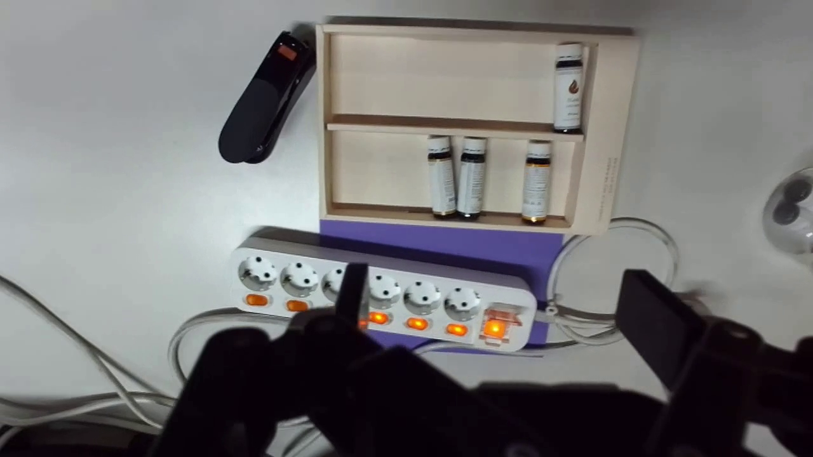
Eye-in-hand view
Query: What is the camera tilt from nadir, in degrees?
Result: About 18 degrees.
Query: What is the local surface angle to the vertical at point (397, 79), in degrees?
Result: About 90 degrees.
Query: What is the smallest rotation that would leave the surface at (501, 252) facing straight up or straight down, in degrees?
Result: About 0 degrees.
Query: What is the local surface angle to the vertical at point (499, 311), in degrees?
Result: About 84 degrees.
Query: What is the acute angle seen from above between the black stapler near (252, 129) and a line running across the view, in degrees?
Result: About 57 degrees.
